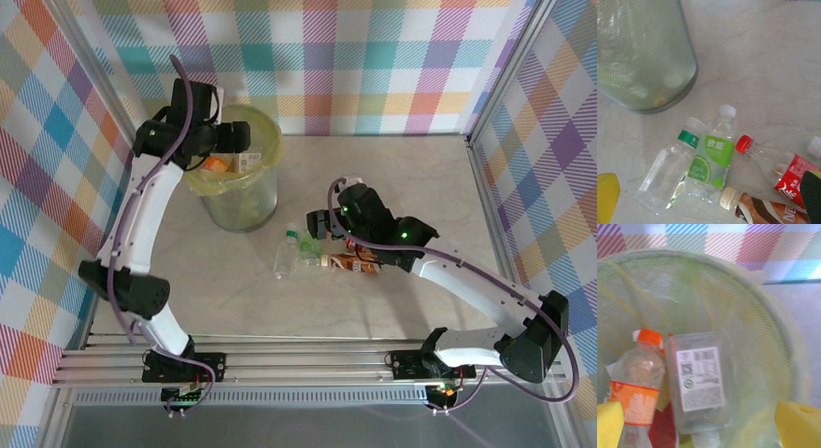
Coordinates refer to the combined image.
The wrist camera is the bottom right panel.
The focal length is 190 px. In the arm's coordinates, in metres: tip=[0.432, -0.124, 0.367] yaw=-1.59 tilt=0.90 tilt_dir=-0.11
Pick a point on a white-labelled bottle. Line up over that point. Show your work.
White-labelled bottle: at (698, 382)
Spot straight below the gripper: (683, 422)
Gap right in the picture ≈ 0.019 m
Gap up in the picture ≈ 0.050 m
Picture right, in the arm's axes = (cos(yaw), sin(yaw)) = (cos(-1.59), sin(-1.59)) = (-0.019, -1.000)
Picture up, in the arm's axes = (-sin(yaw), cos(yaw)) = (1.000, -0.019)
Move = gap right × picture right + gap up × picture up = 0.019 × (-0.019, -1.000) + 0.050 × (1.000, -0.019) = (0.050, -0.020) m
New position = tip + move = (0.432, -0.124) + (0.050, -0.020) = (0.482, -0.144) m
Length of the move = √(0.050² + (-0.020)²) = 0.054 m
Already lined up (within 0.02 m)? 0.054 ≥ 0.02, so no
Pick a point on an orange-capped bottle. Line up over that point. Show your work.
Orange-capped bottle: at (640, 382)
Spot straight below the gripper: (683, 422)
Gap right in the picture ≈ -0.053 m
Gap up in the picture ≈ 0.040 m
Picture right, in the arm's axes = (cos(yaw), sin(yaw)) = (cos(-1.59), sin(-1.59)) = (-0.019, -1.000)
Picture up, in the arm's axes = (-sin(yaw), cos(yaw)) = (1.000, -0.019)
Move = gap right × picture right + gap up × picture up = -0.053 × (-0.019, -1.000) + 0.040 × (1.000, -0.019) = (0.041, 0.052) m
New position = tip + move = (0.432, -0.124) + (0.041, 0.052) = (0.473, -0.072) m
Length of the move = √(0.041² + 0.052²) = 0.066 m
Already lined up (within 0.02 m)? 0.066 ≥ 0.02, so no
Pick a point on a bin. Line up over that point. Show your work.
Bin: at (777, 334)
Spot straight below the gripper: (683, 422)
Gap right in the picture ≈ 0.093 m
Gap up in the picture ≈ 0.082 m
Picture right, in the arm's axes = (cos(yaw), sin(yaw)) = (cos(-1.59), sin(-1.59)) = (-0.019, -1.000)
Picture up, in the arm's axes = (-sin(yaw), cos(yaw)) = (1.000, -0.019)
Move = gap right × picture right + gap up × picture up = 0.093 × (-0.019, -1.000) + 0.082 × (1.000, -0.019) = (0.080, -0.095) m
New position = tip + move = (0.432, -0.124) + (0.080, -0.095) = (0.512, -0.219) m
Length of the move = √(0.080² + (-0.095)²) = 0.124 m
Already lined up (within 0.02 m)? 0.124 ≥ 0.02, so no
